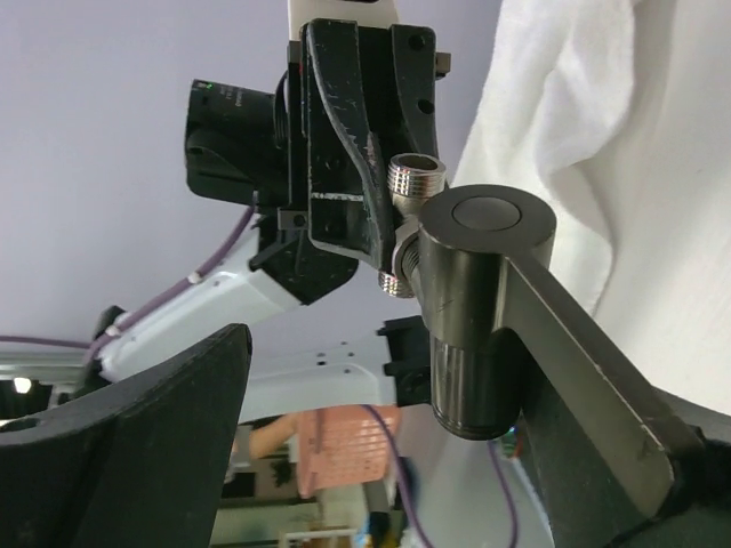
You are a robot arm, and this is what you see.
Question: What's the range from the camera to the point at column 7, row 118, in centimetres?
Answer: 61.1

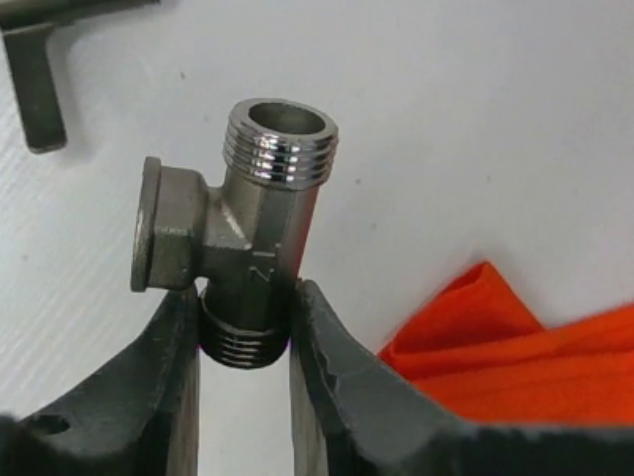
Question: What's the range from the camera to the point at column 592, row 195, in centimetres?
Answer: 32.7

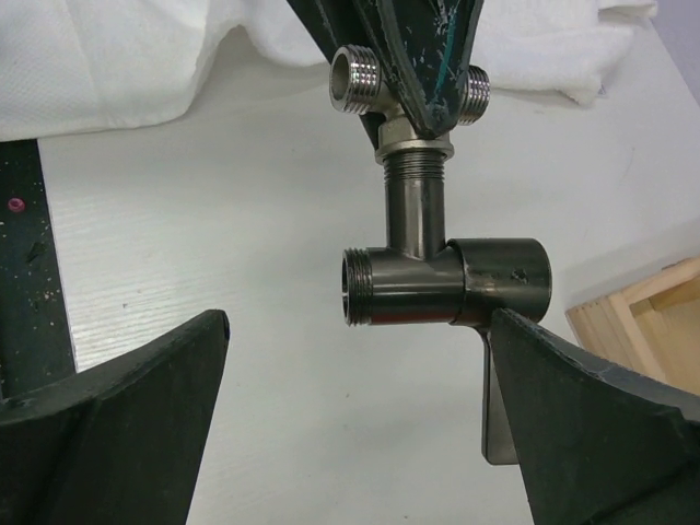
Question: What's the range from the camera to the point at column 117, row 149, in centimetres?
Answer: 34.1

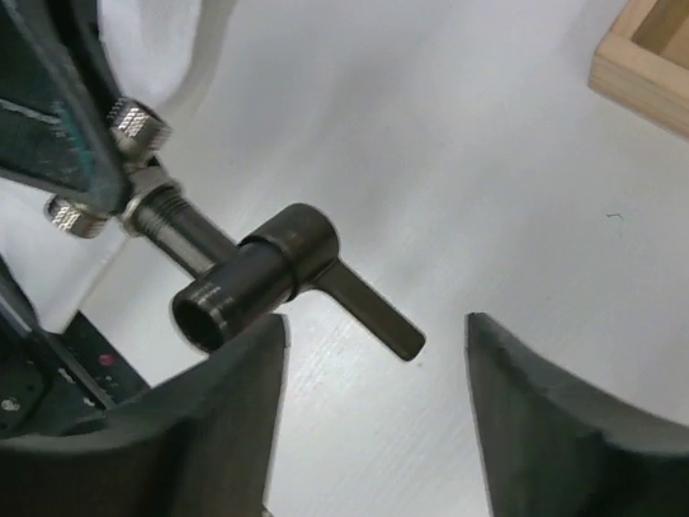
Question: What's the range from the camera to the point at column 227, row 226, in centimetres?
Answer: 43.0

